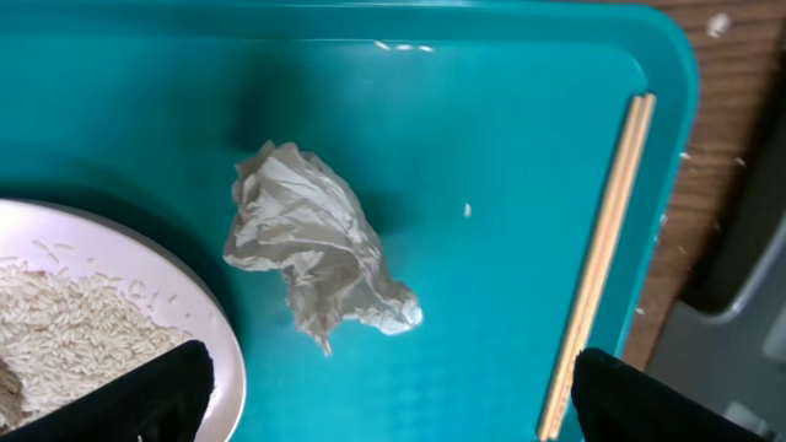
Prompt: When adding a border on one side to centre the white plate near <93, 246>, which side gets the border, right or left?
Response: left

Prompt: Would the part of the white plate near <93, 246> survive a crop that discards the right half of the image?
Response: yes

